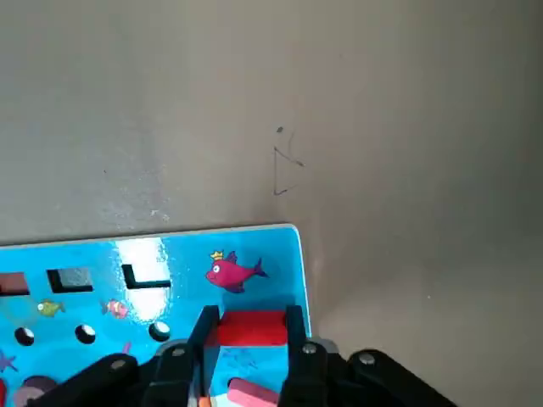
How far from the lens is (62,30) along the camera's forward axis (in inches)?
5.93

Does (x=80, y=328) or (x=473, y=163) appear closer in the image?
(x=473, y=163)

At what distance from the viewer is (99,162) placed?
0.16m

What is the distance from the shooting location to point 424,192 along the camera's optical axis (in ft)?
0.48

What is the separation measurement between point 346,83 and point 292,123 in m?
0.03

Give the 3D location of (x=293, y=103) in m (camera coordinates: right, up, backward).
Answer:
(0.009, 0.045, -0.145)

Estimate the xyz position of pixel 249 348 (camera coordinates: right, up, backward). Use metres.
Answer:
(-0.012, -0.074, -0.170)

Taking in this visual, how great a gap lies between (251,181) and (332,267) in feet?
0.19

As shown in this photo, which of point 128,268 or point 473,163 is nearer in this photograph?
point 473,163

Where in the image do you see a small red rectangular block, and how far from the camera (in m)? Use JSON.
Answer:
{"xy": [251, 328], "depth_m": 0.150}

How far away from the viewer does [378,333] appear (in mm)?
165

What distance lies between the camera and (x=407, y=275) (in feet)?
0.51

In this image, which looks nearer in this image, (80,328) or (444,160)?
(444,160)

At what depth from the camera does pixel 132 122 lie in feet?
0.51

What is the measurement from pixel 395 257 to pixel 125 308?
142 millimetres

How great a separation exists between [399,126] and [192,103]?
3.66 inches

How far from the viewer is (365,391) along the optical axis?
0.312 ft

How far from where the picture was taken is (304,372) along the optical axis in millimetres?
94
